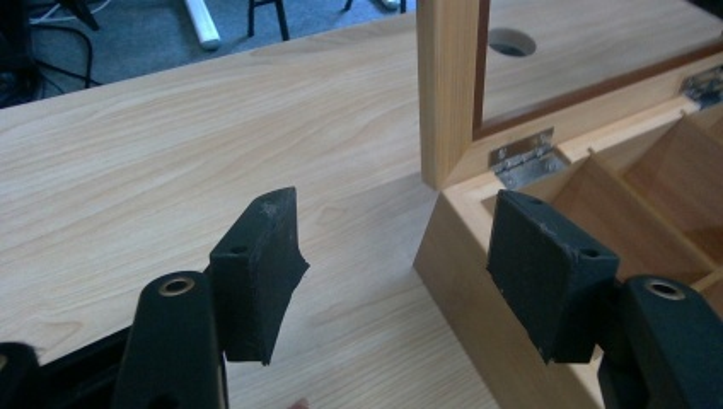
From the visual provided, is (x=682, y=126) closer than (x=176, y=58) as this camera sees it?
Yes

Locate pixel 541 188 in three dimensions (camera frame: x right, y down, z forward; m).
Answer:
(0.086, -0.008, 0.177)

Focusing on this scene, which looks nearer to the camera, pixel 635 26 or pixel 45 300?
pixel 45 300

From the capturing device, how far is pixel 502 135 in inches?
6.38

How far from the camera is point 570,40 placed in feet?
1.206

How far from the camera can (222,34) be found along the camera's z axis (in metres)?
1.374

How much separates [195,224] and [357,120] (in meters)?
0.140

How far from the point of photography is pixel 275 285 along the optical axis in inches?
3.29

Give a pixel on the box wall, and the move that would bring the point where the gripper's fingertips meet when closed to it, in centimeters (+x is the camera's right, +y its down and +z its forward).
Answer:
[461, 256], offset (3.4, 1.5, 5.0)

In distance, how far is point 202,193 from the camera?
0.795 feet

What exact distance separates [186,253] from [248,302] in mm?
166

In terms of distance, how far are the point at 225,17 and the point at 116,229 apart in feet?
4.847

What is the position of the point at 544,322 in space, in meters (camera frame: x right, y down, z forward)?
(0.039, 0.025, 0.079)

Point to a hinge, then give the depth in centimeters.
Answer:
(520, 154), 17.2 centimeters

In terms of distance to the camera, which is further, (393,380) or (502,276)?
(393,380)

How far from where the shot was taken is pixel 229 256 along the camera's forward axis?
7.0cm

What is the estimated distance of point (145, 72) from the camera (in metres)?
1.255

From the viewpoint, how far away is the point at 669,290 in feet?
0.218

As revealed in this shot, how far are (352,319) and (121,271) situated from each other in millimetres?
134
